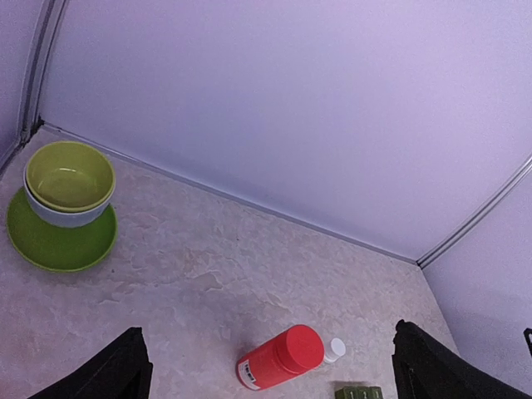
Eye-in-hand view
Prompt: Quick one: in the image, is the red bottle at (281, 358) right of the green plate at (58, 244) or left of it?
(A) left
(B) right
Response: (B)

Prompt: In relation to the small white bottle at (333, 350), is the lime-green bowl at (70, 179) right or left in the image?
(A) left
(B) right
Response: (A)

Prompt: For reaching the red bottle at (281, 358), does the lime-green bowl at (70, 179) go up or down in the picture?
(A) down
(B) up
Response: (A)

